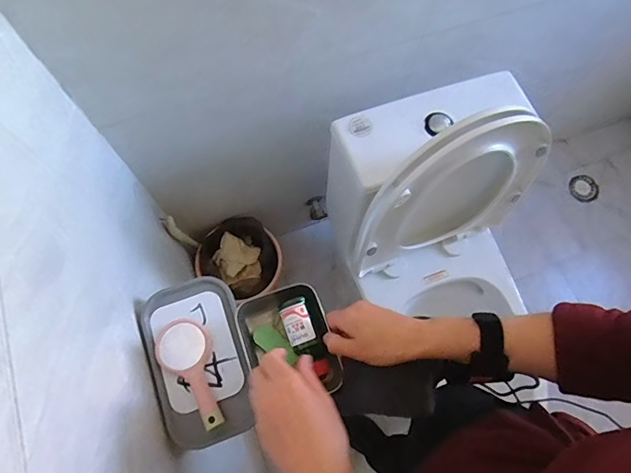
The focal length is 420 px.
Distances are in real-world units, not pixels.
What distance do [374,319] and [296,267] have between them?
85.7 cm

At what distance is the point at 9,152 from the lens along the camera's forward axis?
398 mm

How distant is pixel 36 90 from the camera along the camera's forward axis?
0.505 meters

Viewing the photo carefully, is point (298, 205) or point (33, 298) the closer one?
point (33, 298)

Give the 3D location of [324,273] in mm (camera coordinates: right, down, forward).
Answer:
(29, 115, 1327)

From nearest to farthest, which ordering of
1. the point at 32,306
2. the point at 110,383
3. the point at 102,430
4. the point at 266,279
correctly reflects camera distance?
the point at 32,306 → the point at 102,430 → the point at 110,383 → the point at 266,279

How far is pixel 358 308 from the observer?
1.563 feet

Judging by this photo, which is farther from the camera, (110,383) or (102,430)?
(110,383)

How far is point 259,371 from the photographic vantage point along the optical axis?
416 millimetres

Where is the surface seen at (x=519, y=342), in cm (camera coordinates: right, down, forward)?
(19.1, 10.0, 39.8)

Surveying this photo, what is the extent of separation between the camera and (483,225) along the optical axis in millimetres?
982

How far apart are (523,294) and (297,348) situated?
1.075 meters

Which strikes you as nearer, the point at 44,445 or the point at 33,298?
the point at 44,445

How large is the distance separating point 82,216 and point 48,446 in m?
0.287

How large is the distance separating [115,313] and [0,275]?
20.2 cm

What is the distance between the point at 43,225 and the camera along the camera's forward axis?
16.35 inches

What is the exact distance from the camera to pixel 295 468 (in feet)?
1.151

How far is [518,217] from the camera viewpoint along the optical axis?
4.591 ft

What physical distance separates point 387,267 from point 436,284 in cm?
12.4

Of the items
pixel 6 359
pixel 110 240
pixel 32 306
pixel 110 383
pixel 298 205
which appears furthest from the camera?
pixel 298 205

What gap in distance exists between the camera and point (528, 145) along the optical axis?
0.706m

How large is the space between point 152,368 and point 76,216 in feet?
0.703

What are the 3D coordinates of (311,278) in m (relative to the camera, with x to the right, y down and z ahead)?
(-0.014, 0.132, 1.323)
